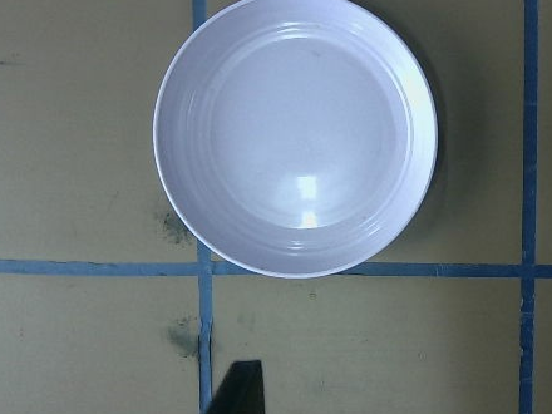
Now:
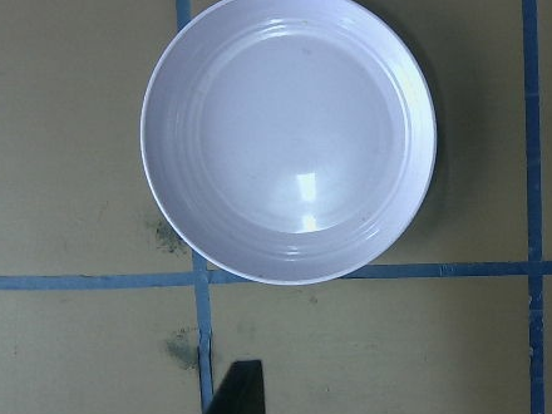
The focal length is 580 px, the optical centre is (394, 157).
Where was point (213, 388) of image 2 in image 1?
[213, 378]
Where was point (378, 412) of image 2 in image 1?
[370, 405]
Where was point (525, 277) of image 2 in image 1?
[517, 280]
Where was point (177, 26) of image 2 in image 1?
[193, 26]
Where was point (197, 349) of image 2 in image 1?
[198, 338]
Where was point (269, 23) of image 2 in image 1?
[281, 25]
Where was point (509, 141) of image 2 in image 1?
[507, 147]
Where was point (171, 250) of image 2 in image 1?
[177, 240]
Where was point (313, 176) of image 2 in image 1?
[316, 174]
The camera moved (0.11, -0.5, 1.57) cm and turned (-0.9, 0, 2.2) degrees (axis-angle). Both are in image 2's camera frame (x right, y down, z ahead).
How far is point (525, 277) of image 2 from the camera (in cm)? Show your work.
Same point in image 1: (517, 280)
Lens distortion: small
Without the rotation = (517, 280) rotated by (0.9, 0, -2.2) degrees = (521, 266)
Shift in y = 266 - 277 = -11 px
Pixels from centre = 266 - 157 = 109 px
Depth = (focal length × move down - pixels from centre × move ahead) / shift = (580 × (-0.5) - 109 × 1.57) / (-11) = (-290 - 171.13) / (-11) = -461.13 / (-11) = 41.9 cm
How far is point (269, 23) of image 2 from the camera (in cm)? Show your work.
Same point in image 1: (281, 25)
Lens distortion: small
Without the rotation = (281, 25) rotated by (0.9, 0, -2.2) degrees = (275, 20)
Shift in x = 275 - 269 = 6 px, too small to triangulate
Depth ≈ 39.6 cm
